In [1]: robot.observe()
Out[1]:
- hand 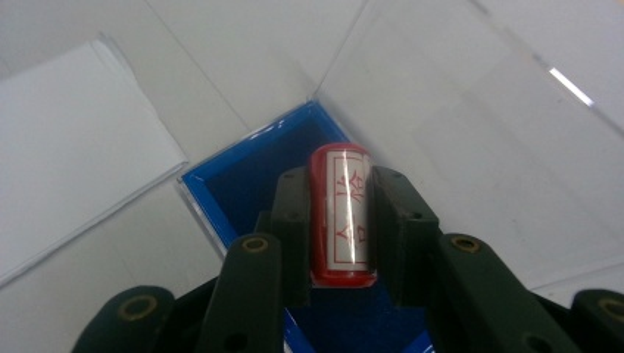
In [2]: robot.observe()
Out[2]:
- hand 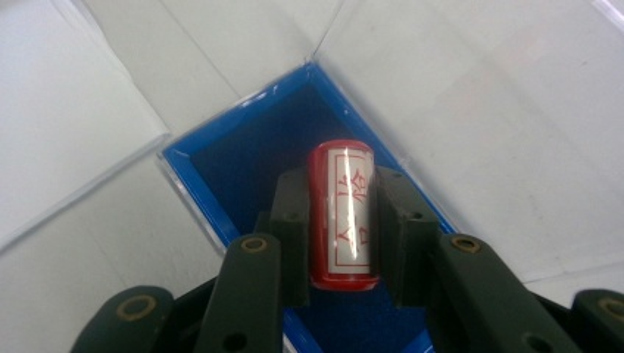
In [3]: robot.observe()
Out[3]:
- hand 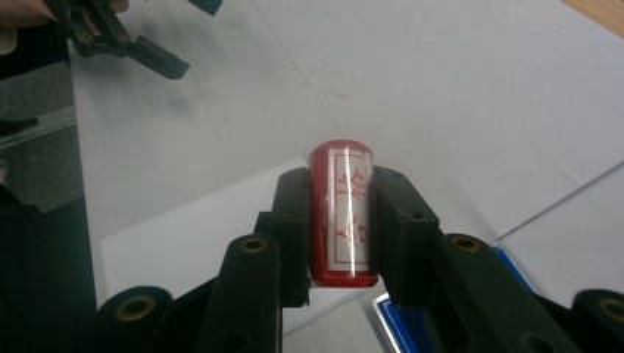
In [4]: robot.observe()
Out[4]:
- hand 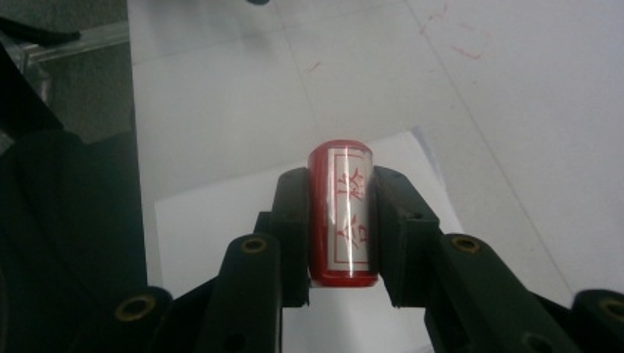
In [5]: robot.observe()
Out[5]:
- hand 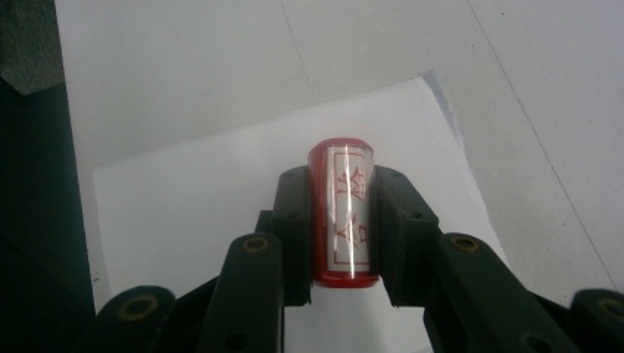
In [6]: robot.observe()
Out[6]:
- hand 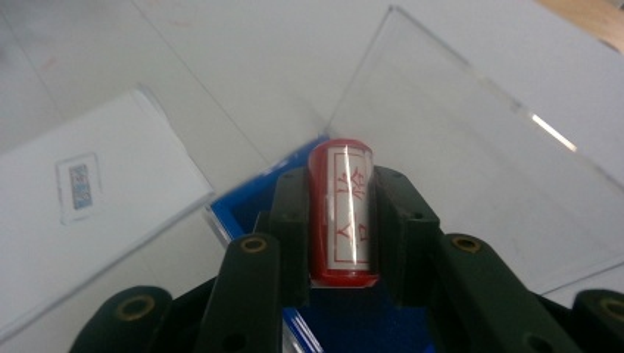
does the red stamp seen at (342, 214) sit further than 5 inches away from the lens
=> No
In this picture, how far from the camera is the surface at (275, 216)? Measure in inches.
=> 3.1 inches
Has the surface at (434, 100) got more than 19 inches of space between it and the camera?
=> No
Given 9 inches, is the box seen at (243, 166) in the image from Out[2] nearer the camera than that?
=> Yes
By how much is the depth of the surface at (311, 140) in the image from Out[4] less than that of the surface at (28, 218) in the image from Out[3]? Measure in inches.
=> 4.8 inches
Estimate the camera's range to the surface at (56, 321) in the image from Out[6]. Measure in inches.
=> 6.4 inches
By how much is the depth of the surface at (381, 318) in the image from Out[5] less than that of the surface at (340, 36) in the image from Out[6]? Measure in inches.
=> 5.7 inches
